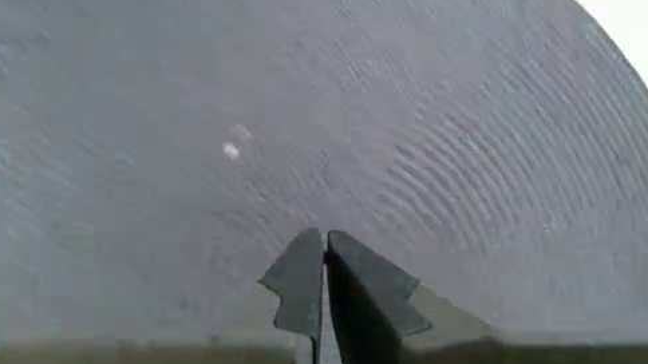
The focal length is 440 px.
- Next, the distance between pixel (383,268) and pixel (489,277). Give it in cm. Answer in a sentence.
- A straight line from pixel (383,268) to pixel (489,277) would be 12.4 centimeters long.
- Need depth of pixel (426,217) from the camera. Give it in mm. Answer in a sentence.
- The estimated depth of pixel (426,217) from the camera is 186 millimeters.
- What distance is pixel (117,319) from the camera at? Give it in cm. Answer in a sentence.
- From the viewpoint of this photo, pixel (117,319) is 14.9 centimeters away.
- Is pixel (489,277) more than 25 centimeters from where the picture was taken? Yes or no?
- No
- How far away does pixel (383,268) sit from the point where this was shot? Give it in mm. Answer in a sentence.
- From the viewpoint of this photo, pixel (383,268) is 83 millimeters away.
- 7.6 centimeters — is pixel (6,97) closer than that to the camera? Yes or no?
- No
